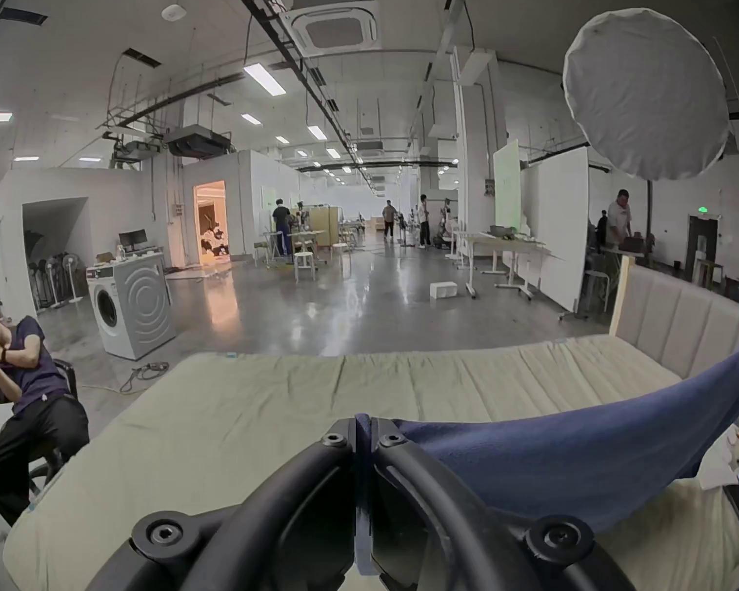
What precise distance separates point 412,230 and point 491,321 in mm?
4941

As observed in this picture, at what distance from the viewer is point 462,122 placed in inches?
201.91

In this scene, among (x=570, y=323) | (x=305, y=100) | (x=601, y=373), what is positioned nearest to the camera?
(x=601, y=373)

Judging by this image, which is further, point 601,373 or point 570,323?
point 570,323

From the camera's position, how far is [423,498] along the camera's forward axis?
6.0 cm

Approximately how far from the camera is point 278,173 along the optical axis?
7.19 meters

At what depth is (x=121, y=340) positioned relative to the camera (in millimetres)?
1719

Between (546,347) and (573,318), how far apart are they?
6.858ft

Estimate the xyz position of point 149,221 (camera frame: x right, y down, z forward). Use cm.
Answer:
(-573.8, -198.1, 559.5)

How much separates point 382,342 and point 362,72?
6549 millimetres

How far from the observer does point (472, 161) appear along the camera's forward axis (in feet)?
17.16

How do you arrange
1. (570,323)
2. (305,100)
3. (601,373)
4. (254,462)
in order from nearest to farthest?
(254,462) → (601,373) → (570,323) → (305,100)

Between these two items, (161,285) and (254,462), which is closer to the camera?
(254,462)

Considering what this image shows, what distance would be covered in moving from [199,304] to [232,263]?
3216 millimetres

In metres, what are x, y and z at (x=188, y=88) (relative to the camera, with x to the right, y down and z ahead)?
(-3.773, -4.396, 3.944)

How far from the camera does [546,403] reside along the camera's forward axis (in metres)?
0.67

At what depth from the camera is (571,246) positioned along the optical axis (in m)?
2.46

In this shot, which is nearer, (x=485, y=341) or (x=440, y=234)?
(x=485, y=341)

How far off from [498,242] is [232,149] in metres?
6.92

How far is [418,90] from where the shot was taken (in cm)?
583.0

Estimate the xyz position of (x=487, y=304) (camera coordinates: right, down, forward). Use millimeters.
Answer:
(1374, 96, 3068)

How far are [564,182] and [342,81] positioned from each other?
234.33 inches

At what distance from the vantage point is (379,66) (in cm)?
509.1
